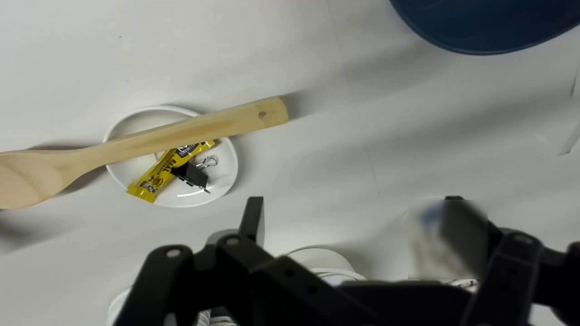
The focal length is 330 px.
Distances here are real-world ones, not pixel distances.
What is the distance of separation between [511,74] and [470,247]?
0.235 metres

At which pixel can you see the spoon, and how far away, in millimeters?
(181, 136), 280 millimeters

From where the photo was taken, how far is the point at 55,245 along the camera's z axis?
40.4cm

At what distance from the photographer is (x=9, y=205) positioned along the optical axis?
0.316m

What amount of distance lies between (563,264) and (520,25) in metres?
0.171

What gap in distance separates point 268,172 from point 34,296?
40.4 centimetres

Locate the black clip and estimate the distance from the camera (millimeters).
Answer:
[194, 175], 318 millimeters

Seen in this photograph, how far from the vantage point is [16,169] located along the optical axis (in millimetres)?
290

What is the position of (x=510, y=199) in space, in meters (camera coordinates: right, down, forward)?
(0.274, 0.044, 0.417)

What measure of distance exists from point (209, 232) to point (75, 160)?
0.172m

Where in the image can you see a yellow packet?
(158, 174)

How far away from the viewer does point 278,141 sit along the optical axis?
1.071 ft

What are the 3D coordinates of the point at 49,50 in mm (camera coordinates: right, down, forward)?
(-184, -86, 252)

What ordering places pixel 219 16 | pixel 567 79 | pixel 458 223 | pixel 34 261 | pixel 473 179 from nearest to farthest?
pixel 458 223
pixel 219 16
pixel 567 79
pixel 473 179
pixel 34 261

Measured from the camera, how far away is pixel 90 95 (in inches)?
10.97

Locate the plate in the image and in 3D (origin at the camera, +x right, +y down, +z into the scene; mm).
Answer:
(222,179), at (-69, 15, 332)

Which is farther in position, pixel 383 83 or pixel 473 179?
pixel 473 179

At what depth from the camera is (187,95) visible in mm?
285

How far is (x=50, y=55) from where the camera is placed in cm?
25.5

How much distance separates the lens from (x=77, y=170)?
295 millimetres

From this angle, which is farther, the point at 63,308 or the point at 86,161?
the point at 63,308
